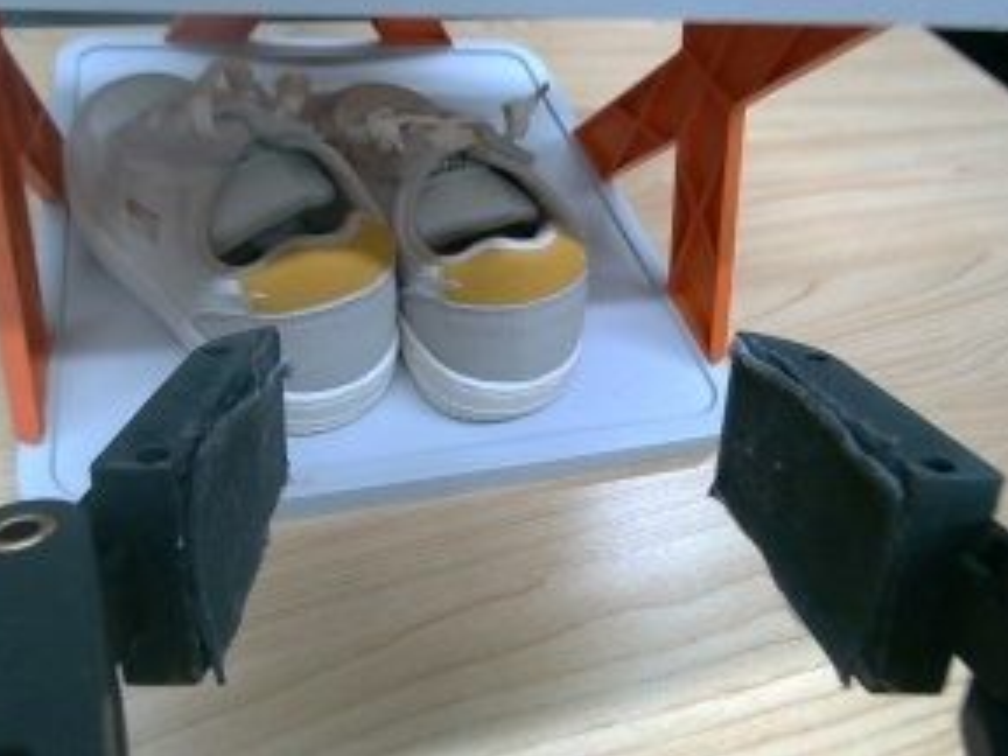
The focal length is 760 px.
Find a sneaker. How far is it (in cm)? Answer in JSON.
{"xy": [232, 222], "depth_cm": 21.5}
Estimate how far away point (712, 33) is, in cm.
26.7
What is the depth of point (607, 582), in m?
0.235
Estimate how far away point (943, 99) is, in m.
0.483
